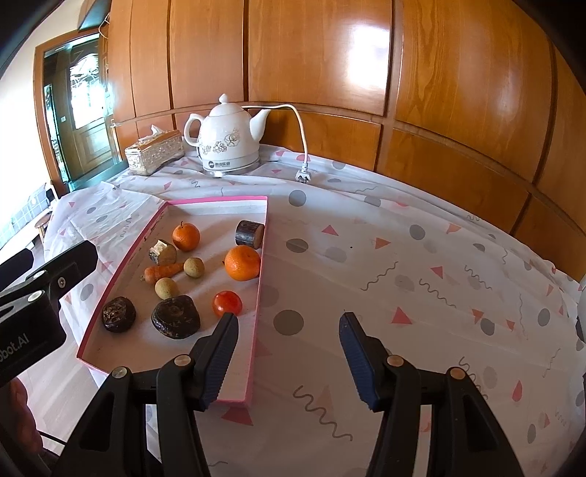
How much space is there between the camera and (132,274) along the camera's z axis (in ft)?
0.844

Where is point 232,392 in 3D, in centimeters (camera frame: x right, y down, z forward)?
(-4.8, 11.7, 16.5)

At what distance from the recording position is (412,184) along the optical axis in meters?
0.440

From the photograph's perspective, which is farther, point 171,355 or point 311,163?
point 311,163

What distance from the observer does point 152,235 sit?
0.311 meters

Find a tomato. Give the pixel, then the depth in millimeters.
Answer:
(228,302), 214 millimeters

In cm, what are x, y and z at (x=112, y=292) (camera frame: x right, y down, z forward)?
(-21.6, 4.5, 21.5)

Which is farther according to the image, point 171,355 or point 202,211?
point 202,211

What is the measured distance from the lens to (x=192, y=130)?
0.689m

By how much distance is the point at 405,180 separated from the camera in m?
0.447

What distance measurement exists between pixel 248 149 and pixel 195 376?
0.511m

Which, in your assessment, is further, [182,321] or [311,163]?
[311,163]

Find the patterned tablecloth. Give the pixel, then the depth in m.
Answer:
(421, 264), 0.302 m

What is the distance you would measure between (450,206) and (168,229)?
56.8 cm

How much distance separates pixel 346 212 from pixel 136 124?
3.807ft

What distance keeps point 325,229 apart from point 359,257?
0.230 feet

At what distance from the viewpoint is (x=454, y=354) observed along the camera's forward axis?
19.1cm

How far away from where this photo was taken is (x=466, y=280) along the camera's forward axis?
0.278 m

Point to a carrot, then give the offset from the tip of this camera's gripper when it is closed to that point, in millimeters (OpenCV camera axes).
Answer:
[163,272], offset (-154, -17, 118)

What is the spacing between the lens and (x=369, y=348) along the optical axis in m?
0.082
